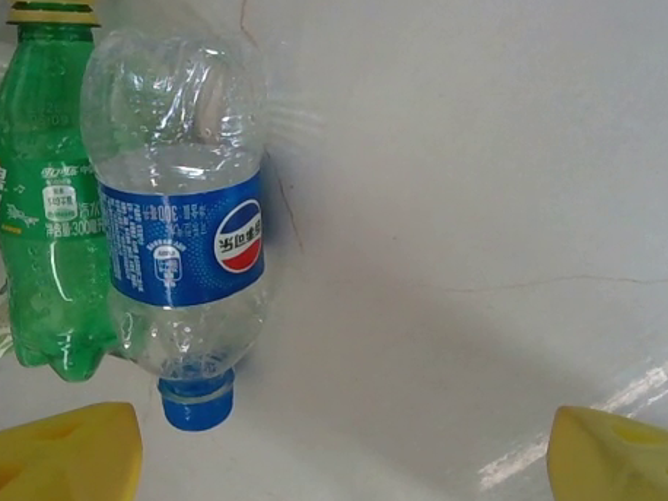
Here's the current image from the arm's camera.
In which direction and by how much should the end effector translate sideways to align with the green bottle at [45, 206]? About 108 mm to the left, I think.
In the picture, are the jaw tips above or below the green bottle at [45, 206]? The jaw tips appear below the green bottle at [45, 206] in the picture.
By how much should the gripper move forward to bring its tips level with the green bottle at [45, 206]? 119 mm or so.
